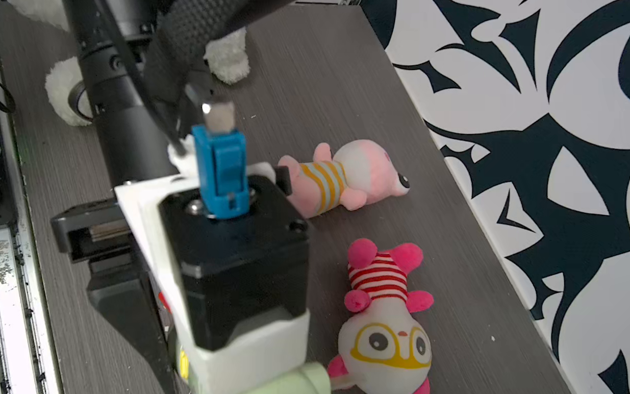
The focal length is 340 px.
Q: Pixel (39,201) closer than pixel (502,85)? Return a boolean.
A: true
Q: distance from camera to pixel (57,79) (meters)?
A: 0.398 meters
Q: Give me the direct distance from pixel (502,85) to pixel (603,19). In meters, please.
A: 0.142 meters
